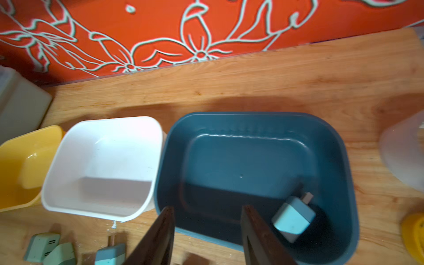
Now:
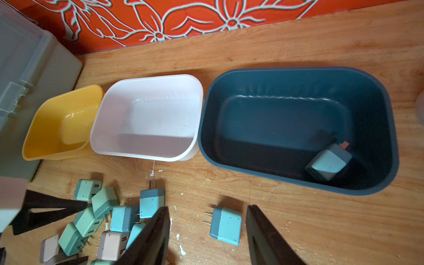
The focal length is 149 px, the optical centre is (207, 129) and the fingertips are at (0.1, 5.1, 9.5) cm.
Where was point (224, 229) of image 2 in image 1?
out of view
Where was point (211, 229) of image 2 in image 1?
out of view
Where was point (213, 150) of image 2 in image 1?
[177, 198]
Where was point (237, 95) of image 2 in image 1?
[203, 134]
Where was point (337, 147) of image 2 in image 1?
[299, 202]
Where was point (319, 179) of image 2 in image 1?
[283, 240]
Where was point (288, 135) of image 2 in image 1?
[255, 180]
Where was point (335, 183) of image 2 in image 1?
[299, 248]
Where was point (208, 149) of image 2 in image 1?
[169, 200]
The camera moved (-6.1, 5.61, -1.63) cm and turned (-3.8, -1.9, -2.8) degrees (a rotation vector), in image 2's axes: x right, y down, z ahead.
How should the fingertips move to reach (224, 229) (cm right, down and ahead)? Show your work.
Match in image 1: out of view, so can't triangulate
Depth by eye ≈ 22.8 cm
Right of the camera ≈ 2.6 cm
Down from the camera ≈ 14.5 cm
Offset = (right, down, depth) - fingertips = (2.6, 14.5, 22.8) - (0.1, 5.1, 9.5) = (2.5, 9.4, 13.3) cm
If I closed now, would that point be between the fingertips? no
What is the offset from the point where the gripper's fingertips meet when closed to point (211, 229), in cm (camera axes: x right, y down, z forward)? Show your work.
Match in image 1: out of view, so can't triangulate
Depth by eye ≈ 23.3 cm
Right of the camera ≈ 0.7 cm
Down from the camera ≈ 14.7 cm
Offset = (right, down, depth) - fingertips = (0.7, 14.7, 23.3) - (0.1, 5.1, 9.5) = (0.6, 9.6, 13.8) cm
If I closed now, would that point be between the fingertips? no
